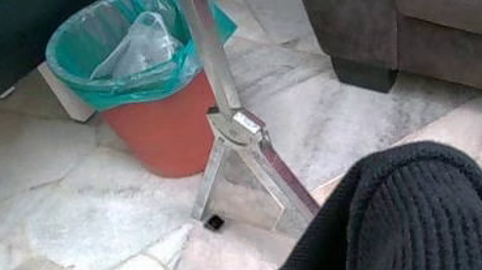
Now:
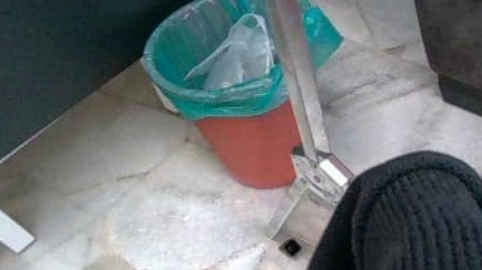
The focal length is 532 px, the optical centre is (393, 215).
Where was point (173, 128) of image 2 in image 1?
[82, 136]
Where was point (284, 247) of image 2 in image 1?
[208, 223]
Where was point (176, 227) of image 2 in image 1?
[100, 223]
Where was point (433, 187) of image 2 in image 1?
on the gripper
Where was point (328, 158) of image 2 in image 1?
[241, 111]
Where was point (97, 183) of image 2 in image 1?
[9, 195]
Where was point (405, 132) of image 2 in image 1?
[308, 112]
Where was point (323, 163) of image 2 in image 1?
[237, 116]
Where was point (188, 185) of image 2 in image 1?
[106, 185]
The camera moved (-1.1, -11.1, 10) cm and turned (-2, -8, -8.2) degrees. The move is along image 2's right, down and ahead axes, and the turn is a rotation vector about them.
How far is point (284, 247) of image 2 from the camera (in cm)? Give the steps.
In image 1: (208, 223)
Lens distortion: small
With the camera's turn undone = (208, 223) rotated by (2, 8, 8.2) degrees = (290, 184)
Parallax in y = 184 - 247 = -63 px
Pixels from centre = 184 - 215 = -31 px
Depth = (focal length * move down - pixels from centre * move ahead) / parallax = (532 * (-11.1) - (-31) * 10) / (-63) = (-5905.2 - (-310)) / (-63) = -5595.2 / (-63) = 88.8 cm
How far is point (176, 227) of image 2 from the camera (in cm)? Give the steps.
In image 1: (100, 223)
Lens distortion: small
With the camera's turn undone = (100, 223) rotated by (2, 8, 8.2) degrees = (193, 170)
Parallax in y = 170 - 227 = -57 px
Pixels from centre = 170 - 215 = -45 px
Depth = (focal length * move down - pixels from centre * move ahead) / parallax = (532 * (-11.1) - (-45) * 10) / (-57) = (-5905.2 - (-450)) / (-57) = -5455.2 / (-57) = 95.7 cm
